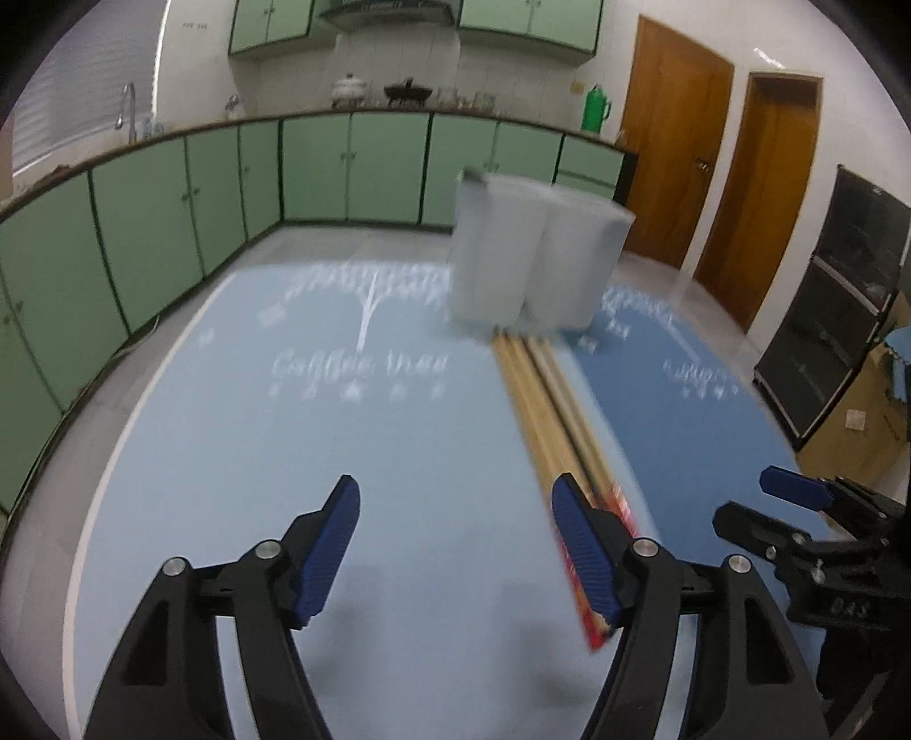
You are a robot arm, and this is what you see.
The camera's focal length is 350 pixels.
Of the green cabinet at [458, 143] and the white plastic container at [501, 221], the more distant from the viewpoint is the green cabinet.
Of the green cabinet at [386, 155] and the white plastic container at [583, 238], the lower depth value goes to the white plastic container.
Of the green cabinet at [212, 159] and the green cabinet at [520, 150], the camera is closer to the green cabinet at [212, 159].
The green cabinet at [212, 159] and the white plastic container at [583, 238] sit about 67.9 inches from each other.
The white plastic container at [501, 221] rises 4.8 inches from the table.
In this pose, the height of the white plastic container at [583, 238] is 4.8 inches.
